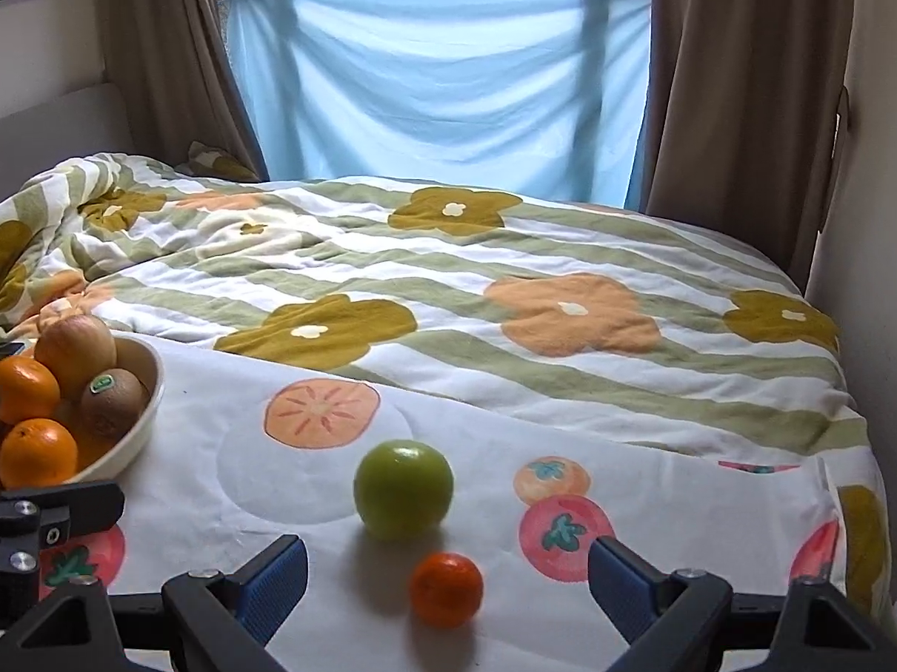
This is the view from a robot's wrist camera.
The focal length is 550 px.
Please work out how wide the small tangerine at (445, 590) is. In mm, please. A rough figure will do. 37 millimetres
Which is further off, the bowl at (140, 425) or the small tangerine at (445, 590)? the bowl
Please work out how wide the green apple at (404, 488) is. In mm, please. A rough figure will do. 54 millimetres
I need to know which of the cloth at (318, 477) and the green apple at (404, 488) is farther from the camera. the cloth
